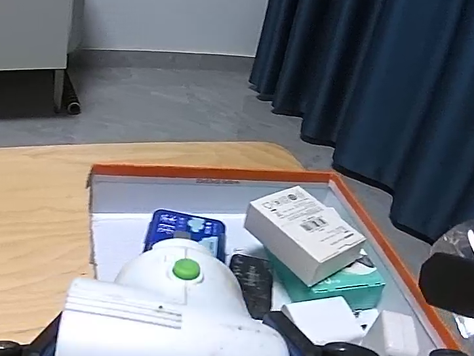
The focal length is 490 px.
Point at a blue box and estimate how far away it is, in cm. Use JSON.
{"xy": [166, 222], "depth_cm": 35.5}
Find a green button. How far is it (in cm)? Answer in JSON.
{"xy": [184, 270], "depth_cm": 12.4}
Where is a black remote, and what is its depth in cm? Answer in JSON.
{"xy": [254, 276], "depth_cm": 34.0}
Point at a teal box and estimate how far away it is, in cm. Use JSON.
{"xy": [363, 290], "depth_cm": 33.5}
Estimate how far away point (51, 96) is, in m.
1.422
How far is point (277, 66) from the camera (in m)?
1.564
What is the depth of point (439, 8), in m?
0.969
